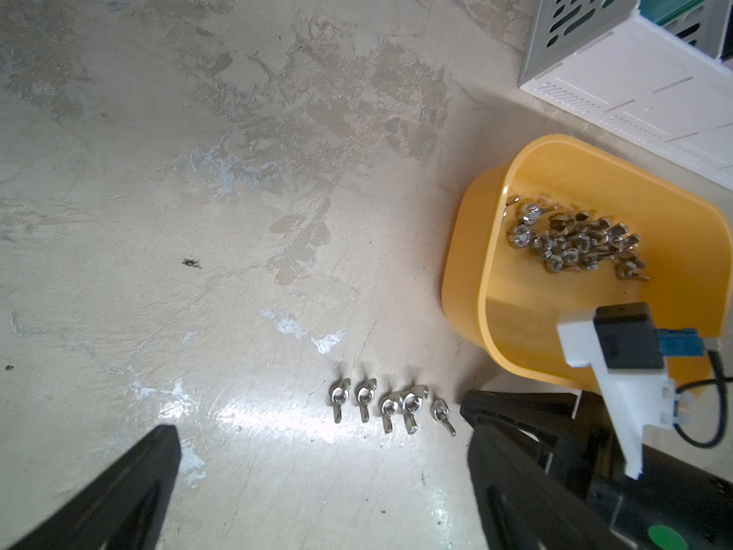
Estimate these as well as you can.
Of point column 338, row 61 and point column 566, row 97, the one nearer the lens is point column 338, row 61.
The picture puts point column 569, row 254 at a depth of 12.6 in.
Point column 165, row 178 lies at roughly 8.1 in from the camera.
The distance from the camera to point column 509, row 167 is 8.9 in.
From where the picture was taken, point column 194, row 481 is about 8.7 in away.
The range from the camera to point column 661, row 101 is 11.3 in.
